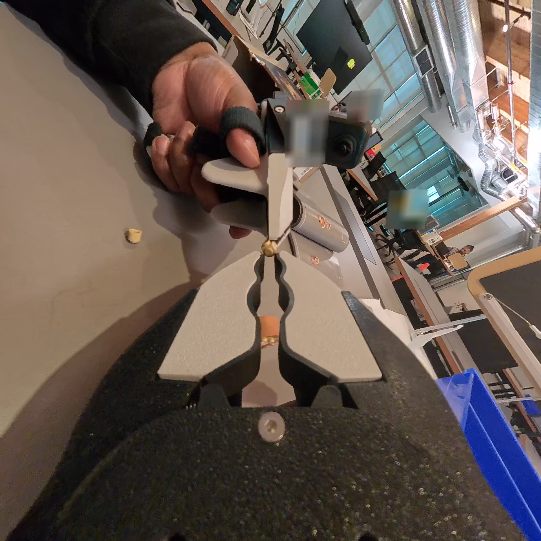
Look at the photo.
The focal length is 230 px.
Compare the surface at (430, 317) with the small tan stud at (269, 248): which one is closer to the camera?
The small tan stud at (269, 248) is the nearer one.
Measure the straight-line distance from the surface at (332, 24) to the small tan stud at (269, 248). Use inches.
Around 252.2 in, point to point.
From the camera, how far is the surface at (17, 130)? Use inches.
Roughly 5.8 in from the viewpoint.
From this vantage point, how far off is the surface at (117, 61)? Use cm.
The camera is 19.5 cm from the surface at (117, 61).
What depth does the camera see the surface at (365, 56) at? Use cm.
485.8 cm or so.
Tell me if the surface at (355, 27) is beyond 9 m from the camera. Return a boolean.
False
